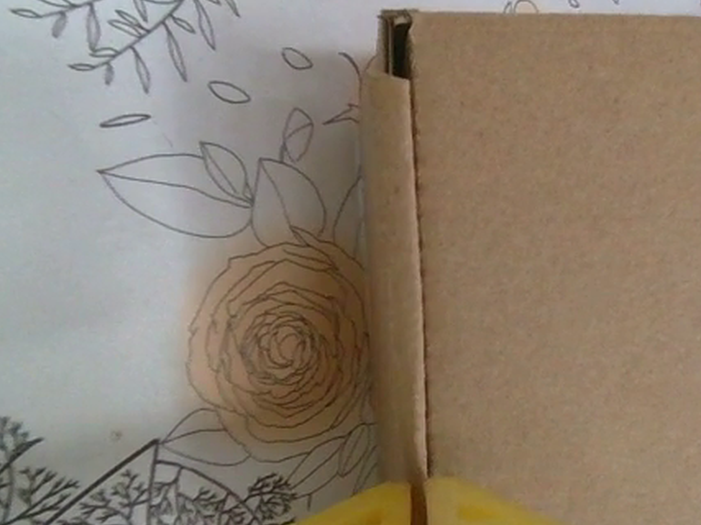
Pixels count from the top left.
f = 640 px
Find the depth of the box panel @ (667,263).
Around 0.11 meters
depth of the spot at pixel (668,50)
Around 0.11 meters
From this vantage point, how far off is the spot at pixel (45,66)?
Around 0.10 meters
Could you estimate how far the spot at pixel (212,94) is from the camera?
Around 0.12 meters
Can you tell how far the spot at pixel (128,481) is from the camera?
Around 0.11 meters
